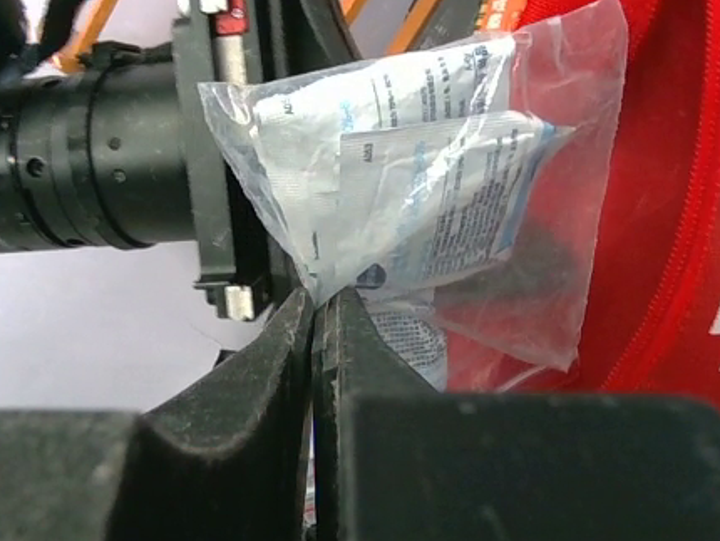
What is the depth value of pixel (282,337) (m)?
It's about 0.109 m away.
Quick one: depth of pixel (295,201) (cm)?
12.1 cm or so.
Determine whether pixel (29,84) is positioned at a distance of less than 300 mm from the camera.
Yes.
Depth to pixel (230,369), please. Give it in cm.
It's 9.4 cm away.
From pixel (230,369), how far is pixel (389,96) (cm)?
5.5 cm or so.
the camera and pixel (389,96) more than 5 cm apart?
Yes.
